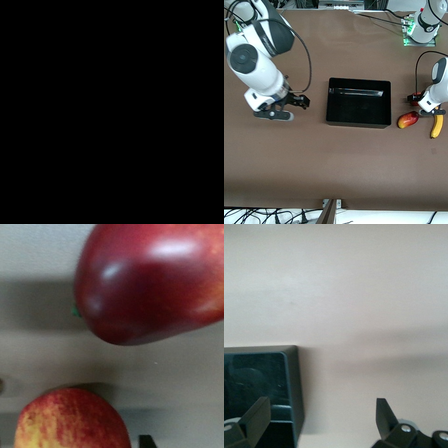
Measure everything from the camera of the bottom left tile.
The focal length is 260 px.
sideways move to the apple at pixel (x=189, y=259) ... 5 cm right
